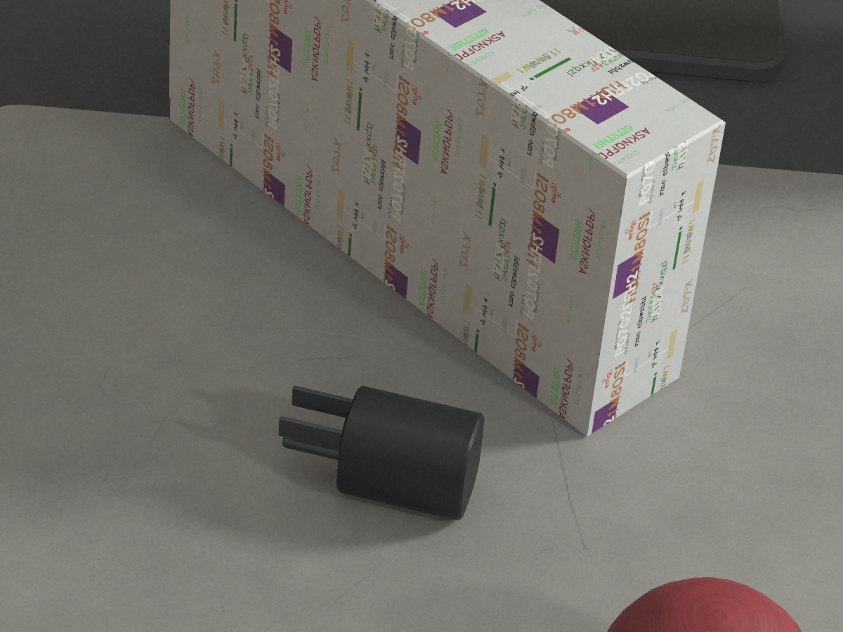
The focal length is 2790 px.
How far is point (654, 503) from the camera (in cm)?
77.8
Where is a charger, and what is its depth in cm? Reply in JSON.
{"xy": [393, 447], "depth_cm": 75.1}
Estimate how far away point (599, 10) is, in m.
0.939
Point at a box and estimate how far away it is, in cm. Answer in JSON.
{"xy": [473, 173], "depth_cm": 78.1}
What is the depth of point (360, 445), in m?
0.753
